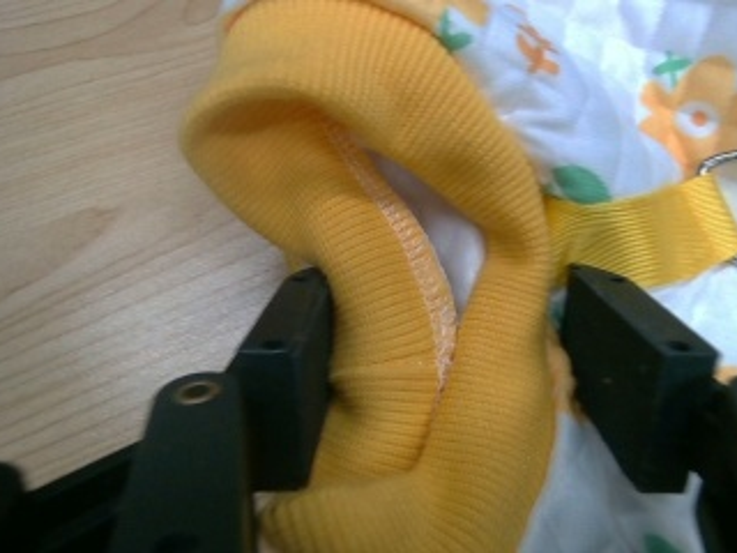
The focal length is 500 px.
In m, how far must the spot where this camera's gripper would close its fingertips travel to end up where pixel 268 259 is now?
0.042

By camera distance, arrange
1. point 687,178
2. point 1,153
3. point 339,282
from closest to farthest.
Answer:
point 339,282
point 687,178
point 1,153

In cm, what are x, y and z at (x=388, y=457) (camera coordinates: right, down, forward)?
(0.3, 2.9, 8.0)

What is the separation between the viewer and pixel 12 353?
11.1cm

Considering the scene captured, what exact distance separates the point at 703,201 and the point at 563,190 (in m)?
0.044

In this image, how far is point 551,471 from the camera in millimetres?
81

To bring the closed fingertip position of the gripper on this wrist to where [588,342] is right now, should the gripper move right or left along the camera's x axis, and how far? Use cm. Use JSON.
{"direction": "right", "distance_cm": 1.9}

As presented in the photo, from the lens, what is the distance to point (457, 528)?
2.83 inches

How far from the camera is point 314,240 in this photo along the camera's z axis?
0.085m

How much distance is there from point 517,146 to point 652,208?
0.034 meters

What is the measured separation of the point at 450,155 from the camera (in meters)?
0.075

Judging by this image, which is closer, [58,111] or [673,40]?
[673,40]

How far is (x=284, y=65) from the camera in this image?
73 mm

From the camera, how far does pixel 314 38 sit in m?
0.074

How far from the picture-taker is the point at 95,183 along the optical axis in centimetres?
12.6

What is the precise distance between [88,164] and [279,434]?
9.5 cm

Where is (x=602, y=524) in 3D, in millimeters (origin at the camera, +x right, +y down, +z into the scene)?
(39, 42, 81)

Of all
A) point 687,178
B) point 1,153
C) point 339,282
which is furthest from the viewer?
point 1,153

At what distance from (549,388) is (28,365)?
4.17 inches

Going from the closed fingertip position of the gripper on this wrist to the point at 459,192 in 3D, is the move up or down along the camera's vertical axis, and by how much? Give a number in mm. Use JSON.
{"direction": "up", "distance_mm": 21}

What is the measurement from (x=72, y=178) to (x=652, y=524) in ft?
0.467

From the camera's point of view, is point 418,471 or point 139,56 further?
point 139,56

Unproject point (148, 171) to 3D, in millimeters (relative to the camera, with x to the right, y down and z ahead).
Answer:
(-54, -26, 126)

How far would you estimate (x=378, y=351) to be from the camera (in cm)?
8.3

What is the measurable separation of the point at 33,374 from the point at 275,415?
70 millimetres

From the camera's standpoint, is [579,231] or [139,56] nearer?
[579,231]

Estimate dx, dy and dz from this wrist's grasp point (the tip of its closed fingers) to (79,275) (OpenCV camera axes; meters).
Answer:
(-0.083, -0.008, 0.005)
